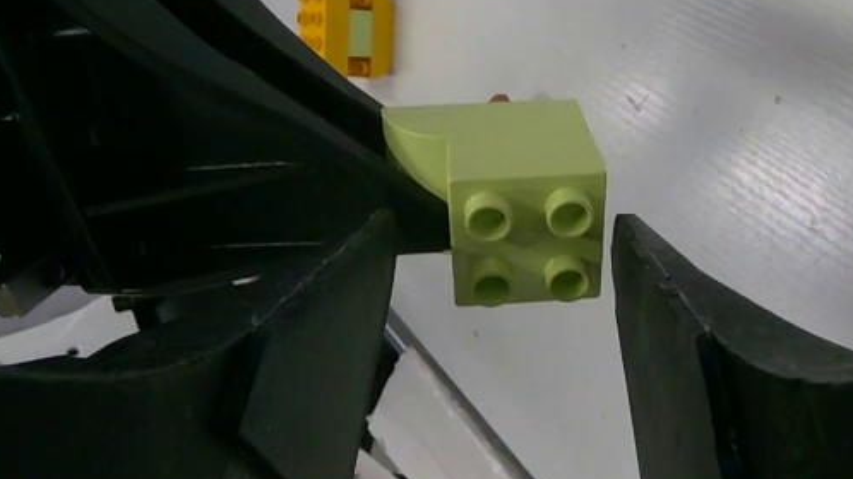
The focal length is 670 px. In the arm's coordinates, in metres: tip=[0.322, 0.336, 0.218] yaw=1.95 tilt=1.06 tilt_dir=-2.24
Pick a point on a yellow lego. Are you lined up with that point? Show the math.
Yellow lego: at (350, 26)
Where the gripper would land if lowered straight down: (815, 177)
Offset right in the picture: about -0.291 m
Offset up in the picture: about 0.090 m
Picture right, in the arm's axes = (cos(yaw), sin(yaw)) = (cos(1.95), sin(1.95)) = (-0.370, 0.929)
Picture up, in the arm's axes = (-sin(yaw), cos(yaw)) = (-0.929, -0.370)
Move = offset right * picture right + offset up * picture up = -0.291 * (-0.370, 0.929) + 0.090 * (-0.929, -0.370) = (0.024, -0.304) m
Goal = tip + move = (0.322, 0.336) + (0.024, -0.304) = (0.346, 0.032) m
Distance to move = sqrt(0.024^2 + (-0.304)^2) = 0.305 m
Lined up (within 0.02 m)? 0.305 >= 0.02, so no
